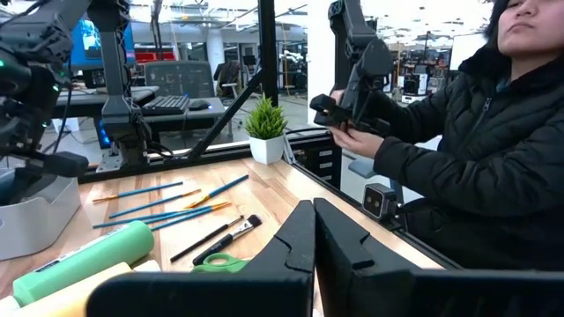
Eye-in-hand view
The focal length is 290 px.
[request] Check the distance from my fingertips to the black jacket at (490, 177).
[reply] approx. 44.1cm
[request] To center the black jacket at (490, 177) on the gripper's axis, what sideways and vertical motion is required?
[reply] 30.2cm right, 11.4cm down
